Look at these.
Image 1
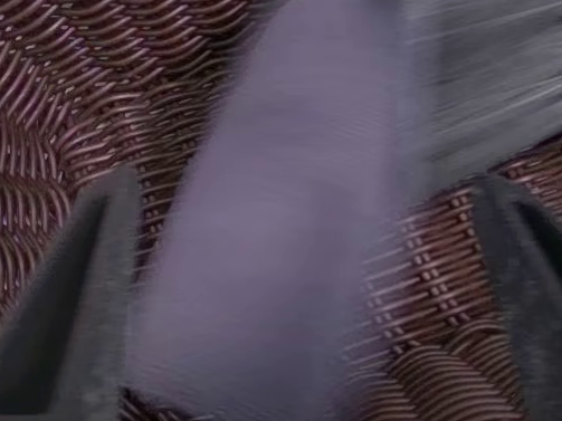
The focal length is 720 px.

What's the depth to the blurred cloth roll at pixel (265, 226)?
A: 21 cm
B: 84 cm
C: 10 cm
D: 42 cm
A
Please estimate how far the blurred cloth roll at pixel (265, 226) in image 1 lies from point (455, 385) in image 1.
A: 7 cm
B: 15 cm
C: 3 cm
A
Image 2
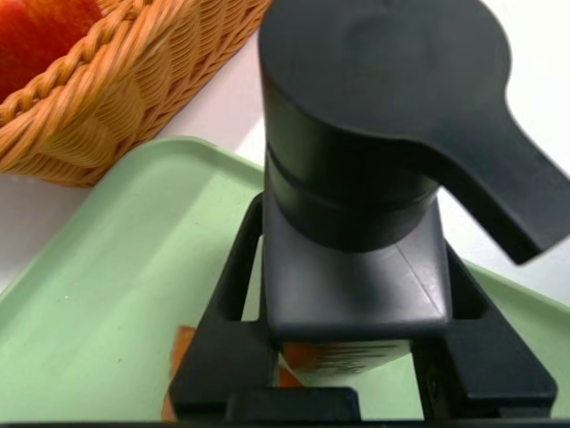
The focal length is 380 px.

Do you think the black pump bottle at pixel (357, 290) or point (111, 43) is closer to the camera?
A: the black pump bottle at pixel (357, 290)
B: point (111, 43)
A
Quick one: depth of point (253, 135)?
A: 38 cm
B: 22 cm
B
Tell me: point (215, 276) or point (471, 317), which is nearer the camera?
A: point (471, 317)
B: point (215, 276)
A
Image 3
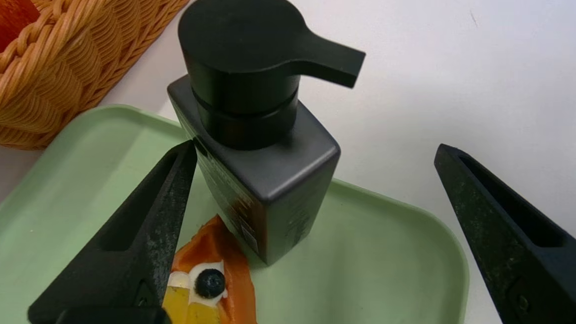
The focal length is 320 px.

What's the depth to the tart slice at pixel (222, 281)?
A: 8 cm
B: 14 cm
B
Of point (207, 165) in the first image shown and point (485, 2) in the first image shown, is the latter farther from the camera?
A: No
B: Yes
A
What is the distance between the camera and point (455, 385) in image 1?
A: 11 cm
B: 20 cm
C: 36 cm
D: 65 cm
B
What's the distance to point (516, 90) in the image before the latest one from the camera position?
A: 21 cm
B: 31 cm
A
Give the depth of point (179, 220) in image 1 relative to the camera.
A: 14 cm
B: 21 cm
B
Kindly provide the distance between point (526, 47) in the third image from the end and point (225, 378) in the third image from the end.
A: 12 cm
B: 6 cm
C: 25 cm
A
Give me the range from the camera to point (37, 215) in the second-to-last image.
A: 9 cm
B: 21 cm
B
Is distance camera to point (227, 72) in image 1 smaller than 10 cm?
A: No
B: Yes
A
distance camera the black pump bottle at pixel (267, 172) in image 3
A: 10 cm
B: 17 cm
A
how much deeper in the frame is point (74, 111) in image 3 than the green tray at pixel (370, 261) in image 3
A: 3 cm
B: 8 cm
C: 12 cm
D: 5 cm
A
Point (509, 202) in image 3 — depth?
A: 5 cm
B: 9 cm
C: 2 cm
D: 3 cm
B
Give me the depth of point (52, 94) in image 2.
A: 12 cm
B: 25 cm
A
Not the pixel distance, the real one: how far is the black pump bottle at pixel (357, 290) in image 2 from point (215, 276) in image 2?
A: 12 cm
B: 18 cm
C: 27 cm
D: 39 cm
A
